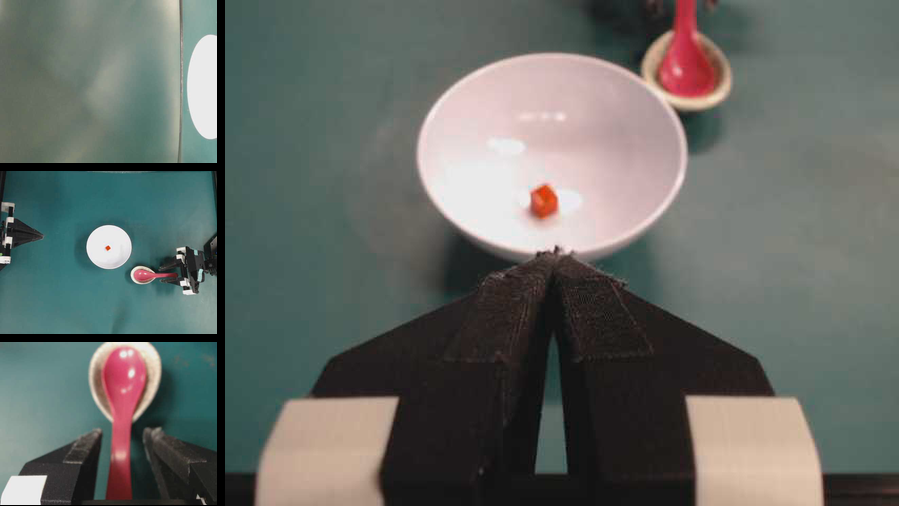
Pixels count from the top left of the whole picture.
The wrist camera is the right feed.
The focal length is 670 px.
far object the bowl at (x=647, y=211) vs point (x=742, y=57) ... point (x=742, y=57)
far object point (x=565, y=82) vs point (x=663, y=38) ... point (x=663, y=38)
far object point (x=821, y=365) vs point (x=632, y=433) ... point (x=821, y=365)
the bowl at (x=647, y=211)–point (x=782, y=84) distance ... 149 mm
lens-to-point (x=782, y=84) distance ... 369 mm
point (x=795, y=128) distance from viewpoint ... 351 mm
